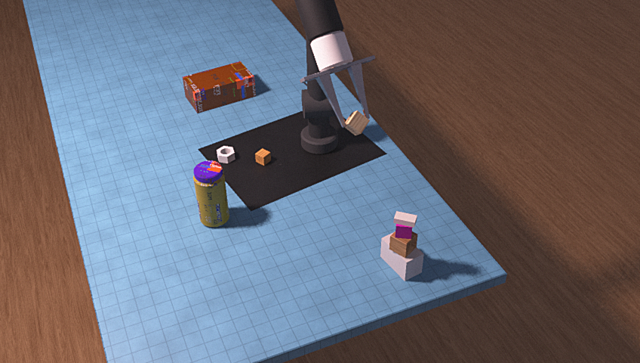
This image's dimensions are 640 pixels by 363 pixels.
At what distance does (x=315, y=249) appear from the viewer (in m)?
1.443

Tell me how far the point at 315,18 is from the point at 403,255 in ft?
1.630

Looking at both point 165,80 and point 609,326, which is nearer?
point 165,80

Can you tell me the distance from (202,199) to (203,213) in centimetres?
4.2

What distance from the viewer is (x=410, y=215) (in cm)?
132.4

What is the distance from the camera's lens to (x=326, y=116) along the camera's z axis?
164.8 cm

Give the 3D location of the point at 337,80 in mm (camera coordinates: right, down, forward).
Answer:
(49, -280, 1950)

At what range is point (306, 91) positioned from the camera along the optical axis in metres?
1.622

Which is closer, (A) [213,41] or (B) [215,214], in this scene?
(B) [215,214]

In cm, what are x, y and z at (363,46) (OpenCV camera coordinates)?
(24.9, -77.3, 402.9)

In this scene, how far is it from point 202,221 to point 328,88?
1.693ft

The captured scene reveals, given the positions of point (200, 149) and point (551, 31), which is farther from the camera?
point (551, 31)

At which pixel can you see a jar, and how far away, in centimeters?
(210,193), 143.3 centimeters

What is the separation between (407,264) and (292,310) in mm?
237

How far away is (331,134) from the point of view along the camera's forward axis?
169.5cm

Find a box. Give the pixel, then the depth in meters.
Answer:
(219, 87), 1.818 meters

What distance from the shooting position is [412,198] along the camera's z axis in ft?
5.129

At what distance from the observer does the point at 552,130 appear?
11.070ft

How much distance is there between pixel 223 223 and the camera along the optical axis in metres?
1.497
